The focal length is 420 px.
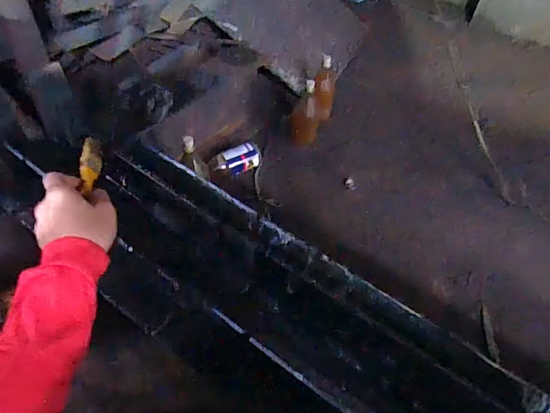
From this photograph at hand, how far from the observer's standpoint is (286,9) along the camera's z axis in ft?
4.449

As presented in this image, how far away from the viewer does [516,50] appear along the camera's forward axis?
149.8 cm

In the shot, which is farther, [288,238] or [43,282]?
[288,238]

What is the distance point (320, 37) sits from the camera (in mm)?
1377

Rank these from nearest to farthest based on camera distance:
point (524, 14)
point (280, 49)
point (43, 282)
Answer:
point (43, 282)
point (280, 49)
point (524, 14)

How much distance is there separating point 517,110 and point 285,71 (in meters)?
0.817

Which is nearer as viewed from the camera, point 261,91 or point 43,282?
point 43,282

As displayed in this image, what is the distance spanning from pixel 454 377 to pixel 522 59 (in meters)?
1.439

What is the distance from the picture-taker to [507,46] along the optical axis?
1530 millimetres

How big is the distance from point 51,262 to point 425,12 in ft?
6.589

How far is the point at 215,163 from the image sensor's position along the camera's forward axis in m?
1.012

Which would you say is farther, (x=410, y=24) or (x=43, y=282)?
(x=410, y=24)

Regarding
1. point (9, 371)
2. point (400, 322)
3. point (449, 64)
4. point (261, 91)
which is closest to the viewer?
point (9, 371)

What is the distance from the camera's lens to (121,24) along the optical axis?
42.02 inches

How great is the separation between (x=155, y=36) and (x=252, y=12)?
0.341 m

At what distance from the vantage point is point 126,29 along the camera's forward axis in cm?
107.5

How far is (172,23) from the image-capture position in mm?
1123

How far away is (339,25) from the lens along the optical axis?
145.5cm

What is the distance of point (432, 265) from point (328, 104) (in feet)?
1.684

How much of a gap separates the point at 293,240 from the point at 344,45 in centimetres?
107.5

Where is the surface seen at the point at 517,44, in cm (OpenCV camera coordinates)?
(87.5, -58.3, 151.8)

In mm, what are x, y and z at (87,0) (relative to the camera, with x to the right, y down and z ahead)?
(-505, -555, 1133)

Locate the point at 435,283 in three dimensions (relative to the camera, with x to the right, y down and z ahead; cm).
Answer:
(33.2, 15.8, 86.7)
